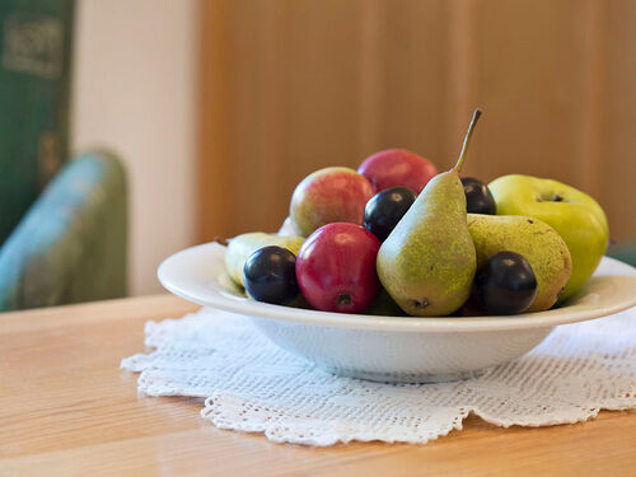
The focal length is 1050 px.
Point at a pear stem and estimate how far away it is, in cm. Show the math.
Pixel: (467, 140)
Edges: (457, 172), (478, 108)
Span in the image = √((478 - 457)² + (172 - 108)²) = 67 px
Real span ≈ 4.5 cm
Distance from the camera = focal length · real span / span in the image = 1050 · 4.5 / 67 = 70.5 cm
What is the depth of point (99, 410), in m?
0.667
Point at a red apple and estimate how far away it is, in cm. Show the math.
Pixel: (338, 269)
Edges: (335, 311), (342, 223)
Span in the image = √((342 - 335)² + (311 - 223)²) = 88 px
Real span ≈ 5.6 cm
Distance from the camera = focal length · real span / span in the image = 1050 · 5.6 / 88 = 66.8 cm
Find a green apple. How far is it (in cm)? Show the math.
Pixel: (560, 216)
Edges: (504, 176), (601, 257)
Span in the image = √((601 - 504)² + (257 - 176)²) = 126 px
Real span ≈ 9.2 cm
Distance from the camera = focal length · real span / span in the image = 1050 · 9.2 / 126 = 76.7 cm
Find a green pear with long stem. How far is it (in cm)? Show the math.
Pixel: (433, 247)
Edges: (415, 313), (476, 110)
Span in the image = √((476 - 415)² + (313 - 110)²) = 212 px
Real span ≈ 13.1 cm
Distance from the camera = focal length · real span / span in the image = 1050 · 13.1 / 212 = 64.9 cm
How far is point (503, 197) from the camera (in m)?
0.779
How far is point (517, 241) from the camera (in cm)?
66.9
